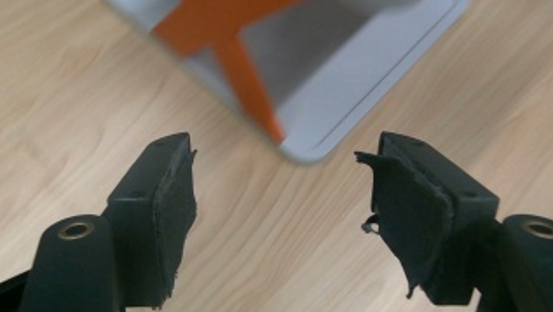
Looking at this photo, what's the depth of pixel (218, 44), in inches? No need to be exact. around 10 in
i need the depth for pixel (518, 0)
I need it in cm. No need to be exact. around 39 cm
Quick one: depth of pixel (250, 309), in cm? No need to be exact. around 25 cm
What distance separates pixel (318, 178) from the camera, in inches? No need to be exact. around 11 in
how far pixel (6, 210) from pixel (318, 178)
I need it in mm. around 227 mm
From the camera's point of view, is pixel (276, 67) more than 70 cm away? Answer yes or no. no
